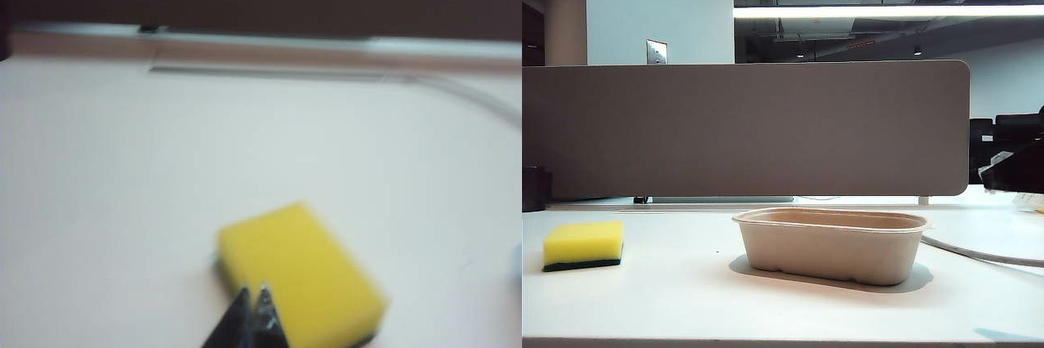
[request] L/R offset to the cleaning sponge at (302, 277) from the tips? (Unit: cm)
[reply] 1.2 cm to the right
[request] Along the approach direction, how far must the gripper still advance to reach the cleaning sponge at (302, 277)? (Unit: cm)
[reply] approximately 11.8 cm
